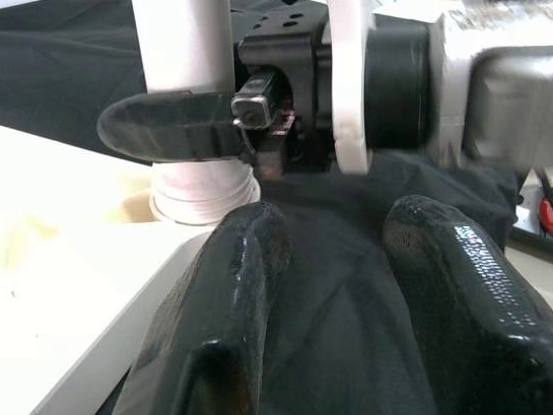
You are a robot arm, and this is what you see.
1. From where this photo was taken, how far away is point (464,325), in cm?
Around 6.0 cm.
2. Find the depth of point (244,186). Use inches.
Around 7.7 in.
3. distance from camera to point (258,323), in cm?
Around 6.7 cm.
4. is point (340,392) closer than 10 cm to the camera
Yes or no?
No.
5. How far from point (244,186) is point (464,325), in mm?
Around 146 mm.
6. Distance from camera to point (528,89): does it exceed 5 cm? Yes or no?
Yes.
